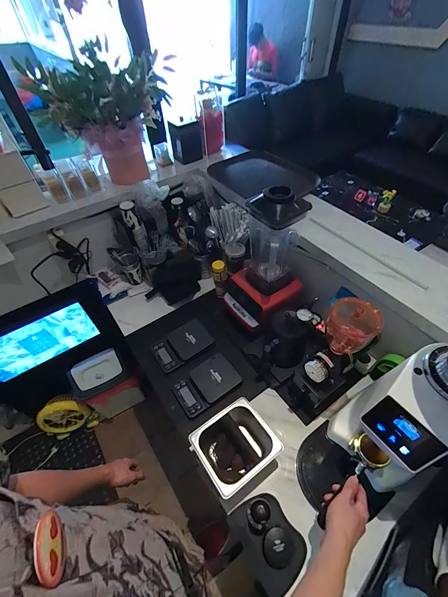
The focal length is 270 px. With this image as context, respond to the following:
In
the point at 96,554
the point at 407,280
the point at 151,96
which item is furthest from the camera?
the point at 151,96

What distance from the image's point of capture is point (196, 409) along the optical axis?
763mm

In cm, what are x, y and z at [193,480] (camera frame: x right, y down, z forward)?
(-14.6, 89.2, 126.4)

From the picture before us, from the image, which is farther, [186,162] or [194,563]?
[186,162]

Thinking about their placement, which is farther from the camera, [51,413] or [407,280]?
[51,413]

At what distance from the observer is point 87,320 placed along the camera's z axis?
1.233 meters

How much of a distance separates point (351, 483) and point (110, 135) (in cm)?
117.9

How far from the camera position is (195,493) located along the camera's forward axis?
121.9cm

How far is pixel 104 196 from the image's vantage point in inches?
39.26

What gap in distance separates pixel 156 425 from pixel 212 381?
879 mm

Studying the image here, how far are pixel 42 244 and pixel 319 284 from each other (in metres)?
0.926

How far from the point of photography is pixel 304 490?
63.6 cm

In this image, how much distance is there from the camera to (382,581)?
44.9 cm

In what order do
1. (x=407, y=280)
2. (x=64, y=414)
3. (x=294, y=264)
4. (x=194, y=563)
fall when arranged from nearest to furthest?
(x=194, y=563), (x=407, y=280), (x=294, y=264), (x=64, y=414)

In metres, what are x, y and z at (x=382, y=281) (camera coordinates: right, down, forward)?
(0.405, -0.040, 0.683)

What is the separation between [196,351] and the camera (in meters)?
0.883

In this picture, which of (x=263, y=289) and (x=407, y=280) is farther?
(x=263, y=289)

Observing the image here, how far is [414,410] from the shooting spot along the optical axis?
444 mm

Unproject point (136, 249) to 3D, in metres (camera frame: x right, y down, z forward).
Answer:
(-0.324, -0.178, 1.020)

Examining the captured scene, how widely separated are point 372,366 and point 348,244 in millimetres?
363

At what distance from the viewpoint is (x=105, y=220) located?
3.382 feet

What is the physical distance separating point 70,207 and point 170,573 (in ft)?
3.459

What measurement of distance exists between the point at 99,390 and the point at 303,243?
112.0cm
